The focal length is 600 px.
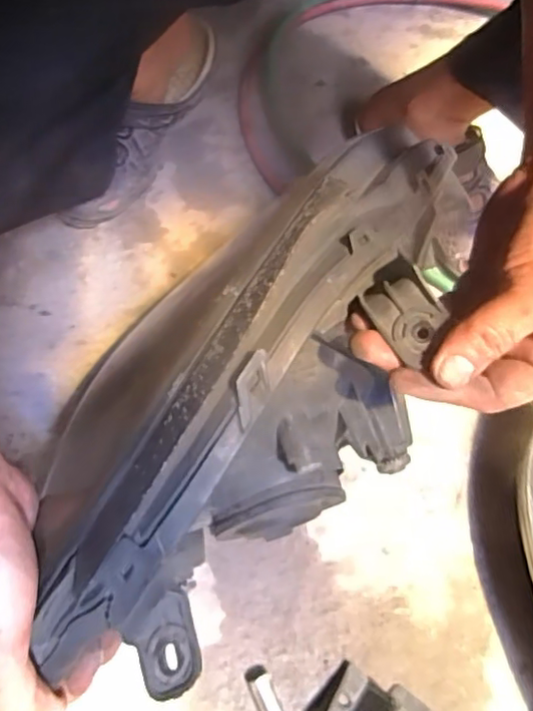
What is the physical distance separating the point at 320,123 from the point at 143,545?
0.536 m

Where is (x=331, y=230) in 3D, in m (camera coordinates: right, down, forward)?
(0.037, -0.075, 0.349)

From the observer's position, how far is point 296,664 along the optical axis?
52.1cm

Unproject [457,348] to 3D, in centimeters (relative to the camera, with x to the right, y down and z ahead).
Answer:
(8.7, -0.5, 28.9)

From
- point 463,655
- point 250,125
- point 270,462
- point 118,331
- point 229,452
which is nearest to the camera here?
point 229,452

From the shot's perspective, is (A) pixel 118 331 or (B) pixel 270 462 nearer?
(B) pixel 270 462

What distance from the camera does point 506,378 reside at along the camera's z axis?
0.978 ft

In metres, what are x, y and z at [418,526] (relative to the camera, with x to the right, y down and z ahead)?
(0.127, 0.141, 0.556)

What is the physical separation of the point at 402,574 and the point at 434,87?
429mm

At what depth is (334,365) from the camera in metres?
0.357

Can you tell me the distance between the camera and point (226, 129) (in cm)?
65.5

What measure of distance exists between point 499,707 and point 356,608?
0.122 m

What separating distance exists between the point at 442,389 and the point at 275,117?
47.8 cm

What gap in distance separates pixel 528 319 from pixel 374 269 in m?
0.090

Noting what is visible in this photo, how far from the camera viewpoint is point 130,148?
584 mm

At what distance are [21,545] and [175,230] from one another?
0.385 metres

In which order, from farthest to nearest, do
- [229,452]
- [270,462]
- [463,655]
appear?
[463,655]
[270,462]
[229,452]

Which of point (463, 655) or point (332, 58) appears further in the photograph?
point (332, 58)

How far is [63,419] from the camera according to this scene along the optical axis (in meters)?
0.557

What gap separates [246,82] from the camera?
67.8 centimetres

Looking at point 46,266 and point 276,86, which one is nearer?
point 46,266

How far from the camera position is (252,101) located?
0.672m

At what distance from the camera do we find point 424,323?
307mm
